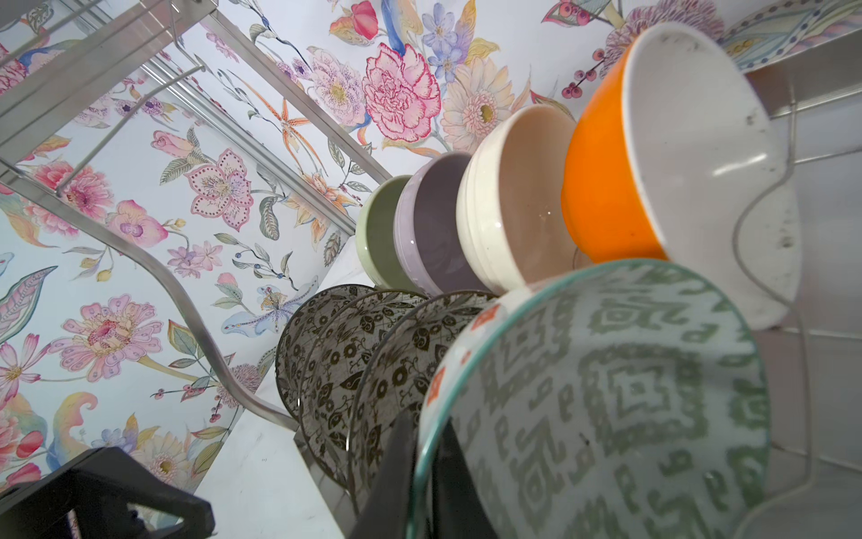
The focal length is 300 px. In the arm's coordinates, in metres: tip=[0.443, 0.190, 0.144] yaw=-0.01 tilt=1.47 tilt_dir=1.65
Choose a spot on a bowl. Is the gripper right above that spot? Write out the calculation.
Bowl: pixel (698, 137)
Spot straight below the gripper: (479, 463)
Gap right in the picture ~ 0.142 m
Gap up in the picture ~ 0.103 m
Picture right, in the arm's axes = (cos(yaw), sin(yaw)) = (cos(-0.01), sin(-0.01)) = (1.000, -0.010)
Picture up, in the arm's axes = (-sin(yaw), cos(yaw)) = (0.010, 1.000)
Move = gap right * picture right + gap up * picture up = 0.142 * (1.000, -0.010) + 0.103 * (0.010, 1.000) = (0.143, 0.102) m
Target = tip + move = (0.443, 0.190) + (0.143, 0.102) = (0.586, 0.292) m
Length of the move = sqrt(0.143**2 + 0.102**2) = 0.176 m
Lined up (within 0.02 m)? 0.176 >= 0.02, so no
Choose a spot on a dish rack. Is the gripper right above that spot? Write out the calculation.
Dish rack: pixel (136, 30)
Spot straight below the gripper: (479, 463)
Gap right in the picture ~ -0.092 m
Gap up in the picture ~ 0.236 m
Picture right, in the arm's axes = (cos(yaw), sin(yaw)) = (cos(-0.01), sin(-0.01)) = (1.000, -0.010)
Picture up, in the arm's axes = (-sin(yaw), cos(yaw)) = (0.010, 1.000)
Move = gap right * picture right + gap up * picture up = -0.092 * (1.000, -0.010) + 0.236 * (0.010, 1.000) = (-0.090, 0.237) m
Target = tip + move = (0.443, 0.190) + (-0.090, 0.237) = (0.353, 0.427) m
Length of the move = sqrt((-0.090)**2 + 0.237**2) = 0.254 m
Lined up (within 0.02 m)? 0.254 >= 0.02, so no
